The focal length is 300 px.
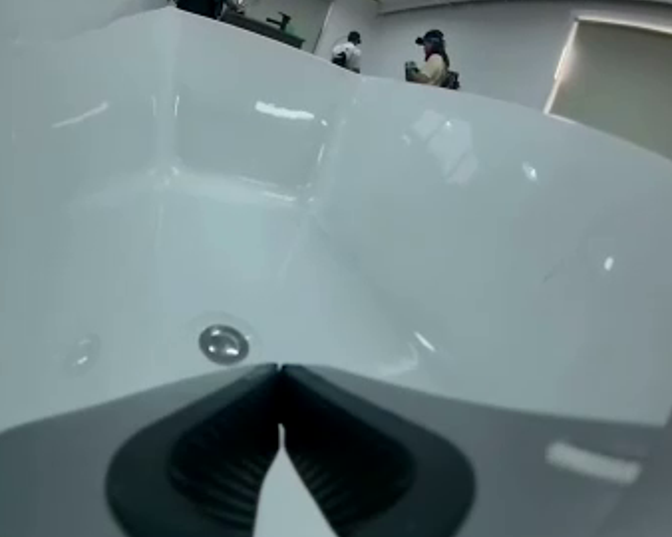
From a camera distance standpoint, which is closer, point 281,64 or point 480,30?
point 281,64

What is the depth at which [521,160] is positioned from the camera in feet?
1.54

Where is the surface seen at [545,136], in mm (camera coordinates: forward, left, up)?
(441, -366, 205)

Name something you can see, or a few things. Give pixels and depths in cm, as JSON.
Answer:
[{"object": "round metal fitting", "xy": [219, 345], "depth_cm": 37.0}]

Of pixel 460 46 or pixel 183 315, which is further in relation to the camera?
pixel 460 46

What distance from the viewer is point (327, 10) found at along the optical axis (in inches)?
165.78

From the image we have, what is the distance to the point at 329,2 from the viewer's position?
13.621ft

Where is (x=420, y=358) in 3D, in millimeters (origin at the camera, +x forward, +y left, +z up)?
(541, -151, -161)

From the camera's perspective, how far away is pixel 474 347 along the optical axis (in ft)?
1.65

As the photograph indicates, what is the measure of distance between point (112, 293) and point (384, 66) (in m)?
5.79

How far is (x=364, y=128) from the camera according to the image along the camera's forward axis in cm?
78.5

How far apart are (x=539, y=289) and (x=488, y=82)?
4109 millimetres

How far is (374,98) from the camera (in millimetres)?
766

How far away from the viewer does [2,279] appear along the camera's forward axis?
23.4 centimetres

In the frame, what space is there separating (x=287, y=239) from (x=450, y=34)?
4.86 metres

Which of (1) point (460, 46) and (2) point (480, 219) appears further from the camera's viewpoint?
(1) point (460, 46)

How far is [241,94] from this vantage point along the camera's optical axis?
71.0 centimetres

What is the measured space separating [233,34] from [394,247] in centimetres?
71.8
